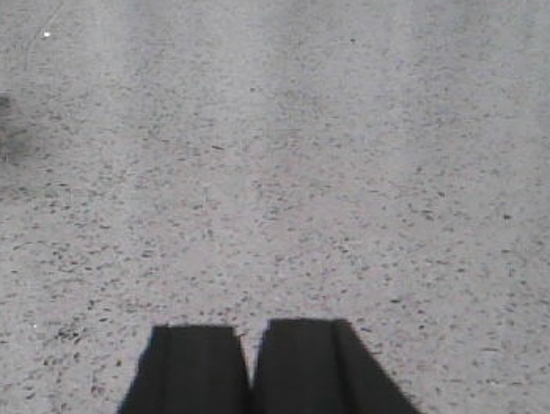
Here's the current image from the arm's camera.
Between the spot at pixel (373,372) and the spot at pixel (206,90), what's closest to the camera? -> the spot at pixel (373,372)
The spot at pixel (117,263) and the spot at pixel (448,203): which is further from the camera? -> the spot at pixel (448,203)
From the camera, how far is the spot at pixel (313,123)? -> approximately 37.7 centimeters
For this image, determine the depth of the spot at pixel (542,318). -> approximately 25.4 centimeters
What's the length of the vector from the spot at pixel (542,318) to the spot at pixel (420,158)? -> approximately 11.1 centimeters
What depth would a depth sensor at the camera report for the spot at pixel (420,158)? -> approximately 34.6 centimeters
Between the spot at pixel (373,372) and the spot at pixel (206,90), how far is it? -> approximately 32.9 centimeters
